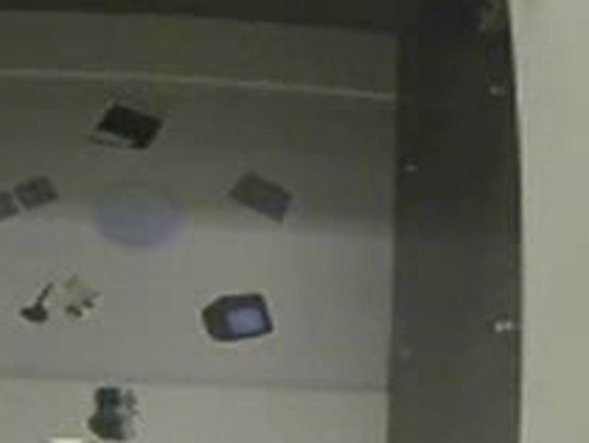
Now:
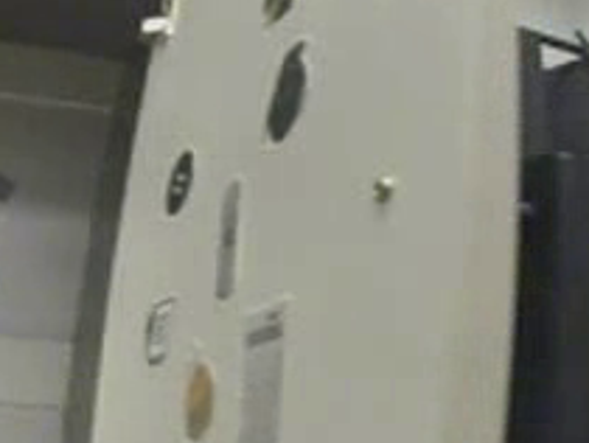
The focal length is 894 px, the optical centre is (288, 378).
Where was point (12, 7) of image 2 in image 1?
out of view
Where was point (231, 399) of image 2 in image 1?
out of view
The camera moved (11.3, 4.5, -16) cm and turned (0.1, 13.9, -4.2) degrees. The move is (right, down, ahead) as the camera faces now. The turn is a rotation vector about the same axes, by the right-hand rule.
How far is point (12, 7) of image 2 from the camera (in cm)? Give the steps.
In image 1: out of view, so can't triangulate
Depth by eye ≈ 69.7 cm
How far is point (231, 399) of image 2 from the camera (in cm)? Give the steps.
In image 1: out of view, so can't triangulate
Depth by eye ≈ 29.1 cm
